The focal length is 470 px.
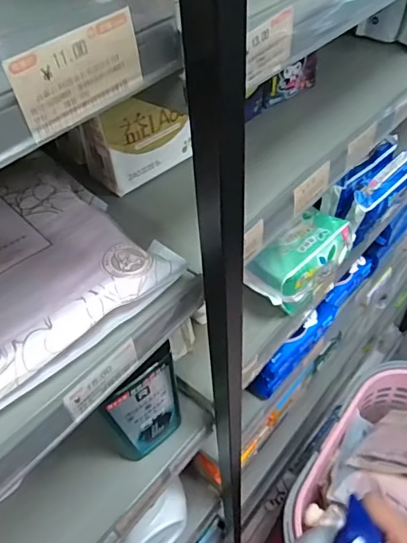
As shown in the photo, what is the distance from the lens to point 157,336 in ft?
1.092

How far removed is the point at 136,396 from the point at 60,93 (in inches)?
11.40

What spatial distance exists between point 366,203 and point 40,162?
348 mm

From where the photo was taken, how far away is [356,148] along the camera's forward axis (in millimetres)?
436

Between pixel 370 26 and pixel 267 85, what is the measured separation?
223 mm

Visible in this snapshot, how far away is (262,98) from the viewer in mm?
471

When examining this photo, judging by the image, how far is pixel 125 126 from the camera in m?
0.372

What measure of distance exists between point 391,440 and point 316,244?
432mm

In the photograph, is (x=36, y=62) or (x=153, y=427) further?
(x=153, y=427)

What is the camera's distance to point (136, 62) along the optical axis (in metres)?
0.199

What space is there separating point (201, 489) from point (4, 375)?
0.516 metres

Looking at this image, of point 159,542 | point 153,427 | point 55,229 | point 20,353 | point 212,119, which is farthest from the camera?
point 159,542

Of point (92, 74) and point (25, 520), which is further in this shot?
point (25, 520)

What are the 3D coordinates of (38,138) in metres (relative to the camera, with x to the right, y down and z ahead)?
(-0.060, -0.049, 0.182)

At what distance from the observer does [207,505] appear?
711mm

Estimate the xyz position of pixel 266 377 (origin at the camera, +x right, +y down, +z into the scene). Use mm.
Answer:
(90, 145, 643)

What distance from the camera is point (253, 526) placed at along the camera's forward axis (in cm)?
113.8

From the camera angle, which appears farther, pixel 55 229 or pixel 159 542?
pixel 159 542

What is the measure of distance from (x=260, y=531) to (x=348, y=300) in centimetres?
70.7

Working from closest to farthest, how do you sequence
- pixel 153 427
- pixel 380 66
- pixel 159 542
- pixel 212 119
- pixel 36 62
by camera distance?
1. pixel 36 62
2. pixel 212 119
3. pixel 153 427
4. pixel 380 66
5. pixel 159 542

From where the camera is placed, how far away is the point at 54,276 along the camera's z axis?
0.328 m

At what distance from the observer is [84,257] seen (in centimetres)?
33.9

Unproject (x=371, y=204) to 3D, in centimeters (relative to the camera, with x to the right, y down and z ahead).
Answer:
(19.8, -7.8, 53.1)
